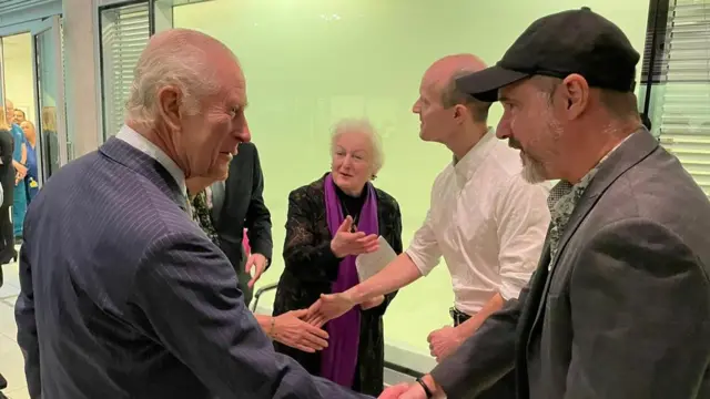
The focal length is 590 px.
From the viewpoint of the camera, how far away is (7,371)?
3494 mm

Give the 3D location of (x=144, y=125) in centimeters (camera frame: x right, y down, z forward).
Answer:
(-39, -14, 110)

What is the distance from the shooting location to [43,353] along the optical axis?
3.79 ft

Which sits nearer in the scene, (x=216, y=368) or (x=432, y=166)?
(x=216, y=368)

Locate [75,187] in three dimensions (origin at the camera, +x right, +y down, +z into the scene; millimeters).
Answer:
(-511, -21, 1076)

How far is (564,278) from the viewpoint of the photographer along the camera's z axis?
3.11 ft

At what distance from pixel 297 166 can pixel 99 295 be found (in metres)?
3.97

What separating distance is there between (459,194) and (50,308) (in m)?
1.21

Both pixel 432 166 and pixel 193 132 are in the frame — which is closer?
pixel 193 132

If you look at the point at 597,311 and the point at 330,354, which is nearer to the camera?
the point at 597,311

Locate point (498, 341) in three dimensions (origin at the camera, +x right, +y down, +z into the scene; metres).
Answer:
(0.33, 0.33, 1.37)

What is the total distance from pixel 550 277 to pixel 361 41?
3.73m

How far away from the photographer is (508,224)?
5.57ft

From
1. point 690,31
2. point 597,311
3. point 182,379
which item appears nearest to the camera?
point 597,311

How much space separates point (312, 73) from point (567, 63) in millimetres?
3843

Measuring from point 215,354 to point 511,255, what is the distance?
96 cm

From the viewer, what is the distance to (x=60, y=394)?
109 cm

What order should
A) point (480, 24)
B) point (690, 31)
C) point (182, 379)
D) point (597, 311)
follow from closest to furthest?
point (597, 311)
point (182, 379)
point (690, 31)
point (480, 24)

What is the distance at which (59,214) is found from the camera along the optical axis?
3.51 ft

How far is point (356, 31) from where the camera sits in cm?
446

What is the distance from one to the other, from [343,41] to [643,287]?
13.1 ft

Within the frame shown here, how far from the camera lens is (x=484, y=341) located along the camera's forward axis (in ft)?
4.52

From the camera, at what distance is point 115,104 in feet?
13.8
